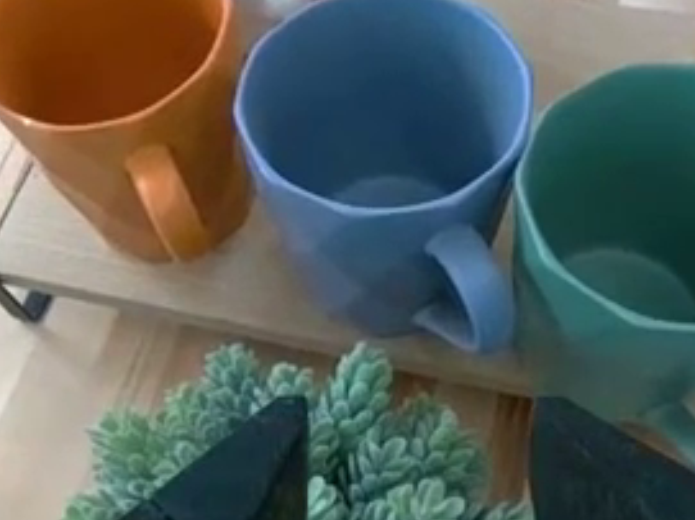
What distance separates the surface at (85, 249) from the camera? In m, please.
0.347m

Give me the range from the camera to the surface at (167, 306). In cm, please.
33.1cm

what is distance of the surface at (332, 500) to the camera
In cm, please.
19.9cm

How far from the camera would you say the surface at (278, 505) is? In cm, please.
7.8cm

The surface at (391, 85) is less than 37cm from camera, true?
yep

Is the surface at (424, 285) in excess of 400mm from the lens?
nope

